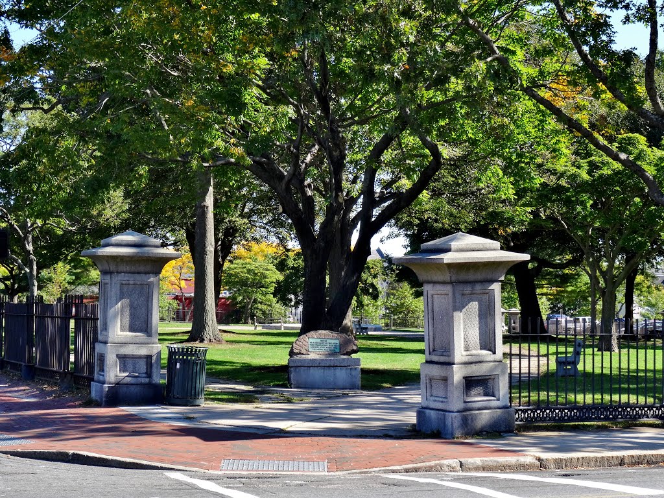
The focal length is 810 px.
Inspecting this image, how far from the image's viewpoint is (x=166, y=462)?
9500 mm

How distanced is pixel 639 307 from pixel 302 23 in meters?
64.5

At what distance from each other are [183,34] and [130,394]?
25.8ft

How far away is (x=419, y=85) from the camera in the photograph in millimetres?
16812

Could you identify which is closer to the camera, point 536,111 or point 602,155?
point 536,111

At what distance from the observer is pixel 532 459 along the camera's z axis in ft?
31.9

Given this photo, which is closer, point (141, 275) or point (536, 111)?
point (141, 275)

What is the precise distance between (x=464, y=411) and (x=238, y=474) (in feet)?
12.7

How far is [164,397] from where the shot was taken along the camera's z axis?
49.0ft

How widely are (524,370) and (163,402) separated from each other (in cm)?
1269

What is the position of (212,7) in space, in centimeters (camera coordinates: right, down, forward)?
(-263, -532, 1780)

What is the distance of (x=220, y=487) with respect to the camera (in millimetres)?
8242

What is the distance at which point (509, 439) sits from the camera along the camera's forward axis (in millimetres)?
11305

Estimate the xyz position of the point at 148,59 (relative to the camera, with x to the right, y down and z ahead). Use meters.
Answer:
(-4.25, -4.39, 18.77)

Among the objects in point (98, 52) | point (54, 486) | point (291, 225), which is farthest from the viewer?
point (291, 225)

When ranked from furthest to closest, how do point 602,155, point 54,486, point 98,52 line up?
point 602,155 > point 98,52 > point 54,486

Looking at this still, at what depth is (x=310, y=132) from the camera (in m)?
19.9

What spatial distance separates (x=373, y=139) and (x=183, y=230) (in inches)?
883

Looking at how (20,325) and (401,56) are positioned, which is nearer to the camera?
(401,56)

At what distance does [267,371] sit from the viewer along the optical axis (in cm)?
2144

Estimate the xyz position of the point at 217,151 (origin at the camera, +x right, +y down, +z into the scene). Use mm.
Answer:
(-2959, -2523, 20906)

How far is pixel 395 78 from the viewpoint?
1580cm

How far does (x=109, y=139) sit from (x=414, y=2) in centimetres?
915
